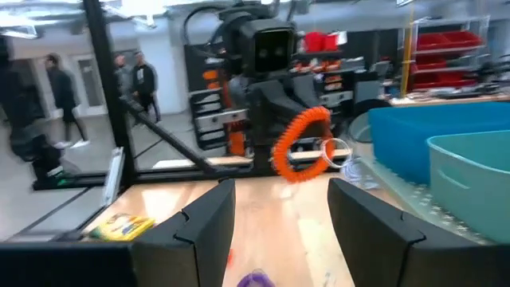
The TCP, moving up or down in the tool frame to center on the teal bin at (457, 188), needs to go 49 millimeters down.
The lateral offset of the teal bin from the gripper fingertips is 152 millimeters to the right.
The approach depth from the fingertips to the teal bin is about 84 millimeters.
